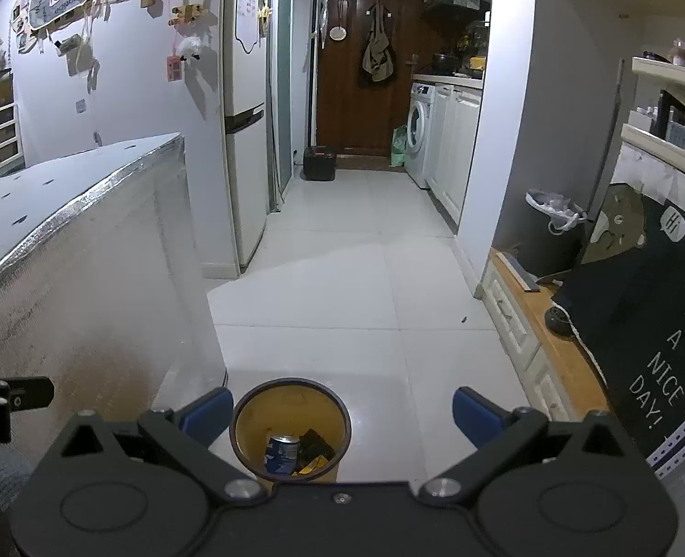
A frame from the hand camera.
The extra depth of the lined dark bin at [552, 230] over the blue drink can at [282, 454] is 33 cm.
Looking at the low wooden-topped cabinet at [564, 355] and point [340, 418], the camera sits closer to point [340, 418].
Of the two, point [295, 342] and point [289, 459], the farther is point [295, 342].
